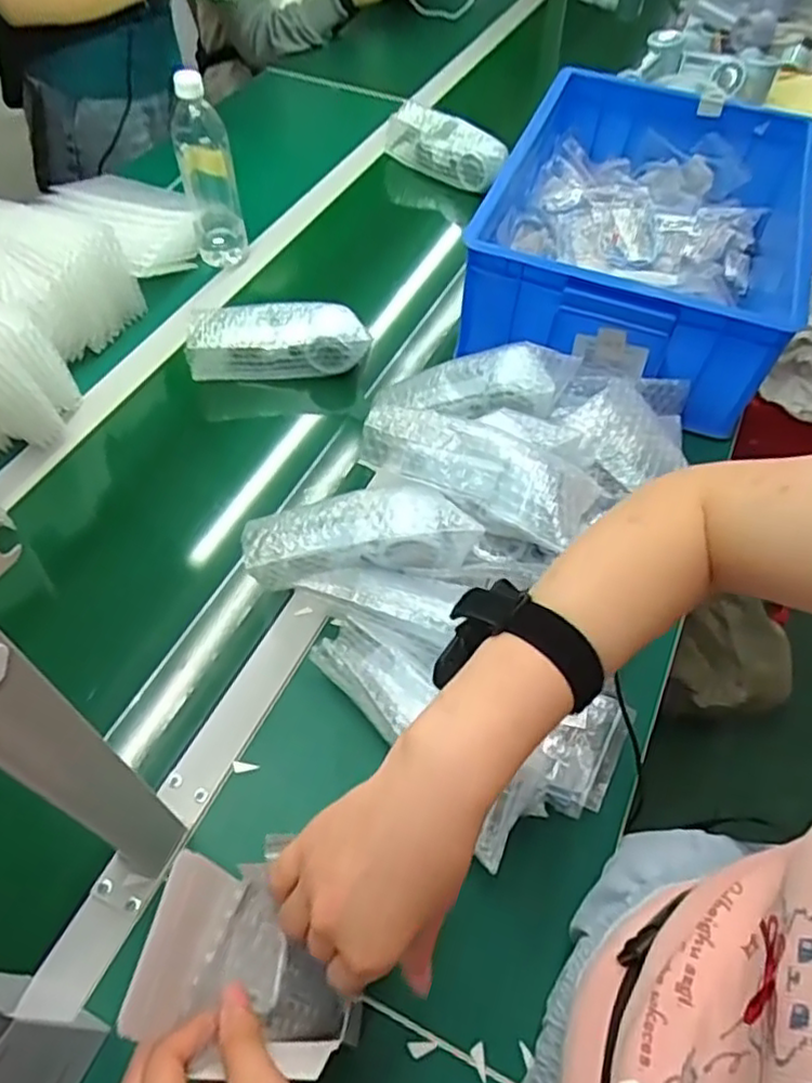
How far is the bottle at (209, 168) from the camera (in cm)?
86.2
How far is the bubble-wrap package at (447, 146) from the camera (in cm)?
107.0
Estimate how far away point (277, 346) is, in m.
0.781
